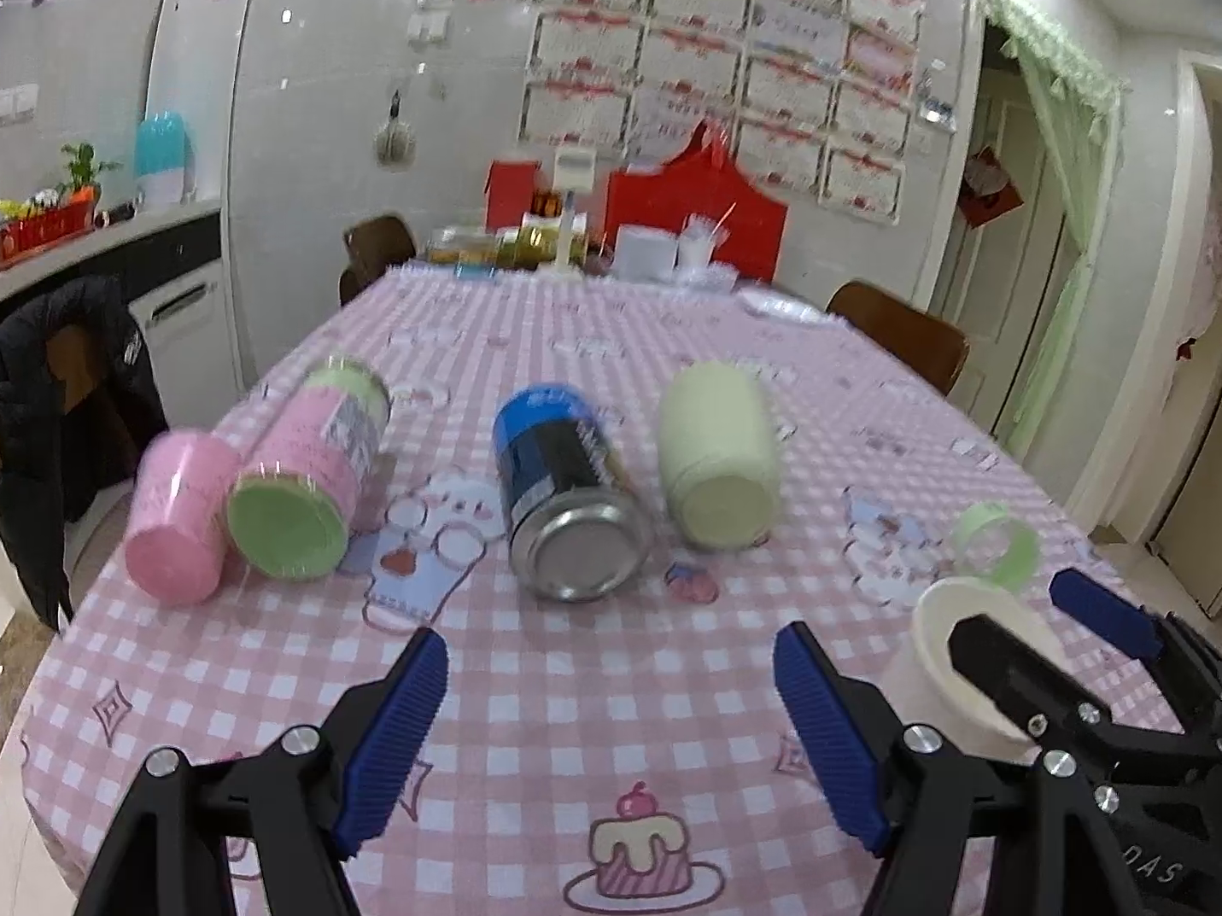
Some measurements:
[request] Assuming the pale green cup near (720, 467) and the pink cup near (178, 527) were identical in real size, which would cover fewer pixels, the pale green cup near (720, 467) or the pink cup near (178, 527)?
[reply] the pale green cup
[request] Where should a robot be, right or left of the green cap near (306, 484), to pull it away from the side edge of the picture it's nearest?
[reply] right
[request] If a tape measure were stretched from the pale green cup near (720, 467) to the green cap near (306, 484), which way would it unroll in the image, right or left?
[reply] left
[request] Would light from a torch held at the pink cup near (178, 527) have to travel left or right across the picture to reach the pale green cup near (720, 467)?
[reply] right
